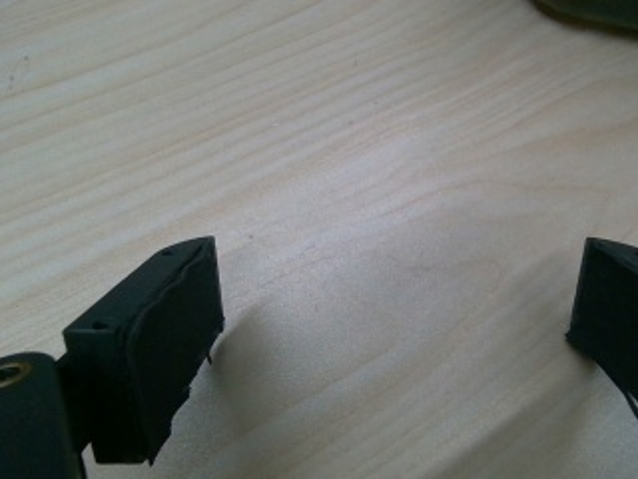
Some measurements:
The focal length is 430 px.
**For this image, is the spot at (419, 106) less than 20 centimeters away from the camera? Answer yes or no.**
yes

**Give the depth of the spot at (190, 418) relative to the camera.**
It's roughly 9.8 centimeters from the lens.

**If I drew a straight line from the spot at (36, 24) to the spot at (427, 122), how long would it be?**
My estimate is 15.8 centimeters.

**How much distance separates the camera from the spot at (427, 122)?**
I'd say 13.0 centimeters.

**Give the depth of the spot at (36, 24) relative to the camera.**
Maybe 17.7 centimeters.

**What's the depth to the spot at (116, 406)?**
It's roughly 6.4 centimeters from the lens.

